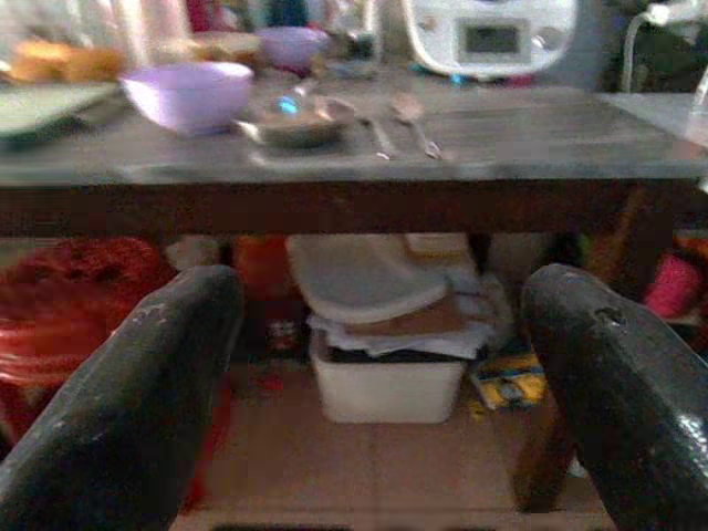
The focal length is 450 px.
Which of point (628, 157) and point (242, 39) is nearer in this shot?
point (628, 157)

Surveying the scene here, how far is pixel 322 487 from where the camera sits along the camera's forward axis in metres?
0.863

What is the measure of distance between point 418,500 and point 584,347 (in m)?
0.885

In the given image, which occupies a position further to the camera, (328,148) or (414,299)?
(414,299)

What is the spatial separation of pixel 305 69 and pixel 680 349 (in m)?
0.826

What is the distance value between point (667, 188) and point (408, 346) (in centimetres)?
53.1

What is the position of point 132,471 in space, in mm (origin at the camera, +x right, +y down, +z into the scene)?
(-30, 27, 60)

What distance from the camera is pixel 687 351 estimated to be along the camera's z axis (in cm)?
6.6

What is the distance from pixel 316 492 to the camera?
2.801 feet

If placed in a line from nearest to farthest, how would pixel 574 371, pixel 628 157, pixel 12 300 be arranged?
pixel 574 371, pixel 628 157, pixel 12 300

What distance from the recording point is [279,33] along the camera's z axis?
0.817 m

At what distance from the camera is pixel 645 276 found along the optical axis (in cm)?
50.5

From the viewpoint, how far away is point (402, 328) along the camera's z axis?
87.9 cm

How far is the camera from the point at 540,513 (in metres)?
0.832

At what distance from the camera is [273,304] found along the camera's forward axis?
103.2cm

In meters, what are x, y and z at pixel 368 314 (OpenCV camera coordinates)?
(0.022, 0.091, 0.857)

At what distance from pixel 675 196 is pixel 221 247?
2.609 ft

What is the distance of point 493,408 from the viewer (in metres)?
1.013

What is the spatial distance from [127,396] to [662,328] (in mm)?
80

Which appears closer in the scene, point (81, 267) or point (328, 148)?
point (328, 148)

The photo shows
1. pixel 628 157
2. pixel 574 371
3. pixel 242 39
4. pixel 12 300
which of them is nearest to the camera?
pixel 574 371

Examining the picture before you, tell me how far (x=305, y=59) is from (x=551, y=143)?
0.485 metres

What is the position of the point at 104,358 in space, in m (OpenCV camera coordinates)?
(-0.036, 0.013, 0.064)
